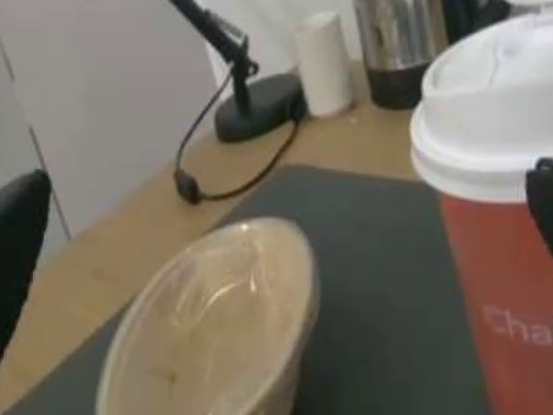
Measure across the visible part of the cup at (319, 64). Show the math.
Physical size ≈ 6.8 cm
Edges: (299, 70), (348, 58)
Size in pixels = √((348 - 299)² + (70 - 58)²) = 50 px
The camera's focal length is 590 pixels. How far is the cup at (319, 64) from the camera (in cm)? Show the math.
Distance from the camera = focal length · physical size / size in pixels = 590 · 6.8 / 50 = 80.2 cm
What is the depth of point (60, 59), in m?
1.243
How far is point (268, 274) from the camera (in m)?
0.461
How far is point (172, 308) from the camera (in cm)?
47.1
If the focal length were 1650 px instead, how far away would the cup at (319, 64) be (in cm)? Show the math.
Distance from the camera = focal length · physical size / size in pixels = 1650 · 6.8 / 50 = 224.4 cm
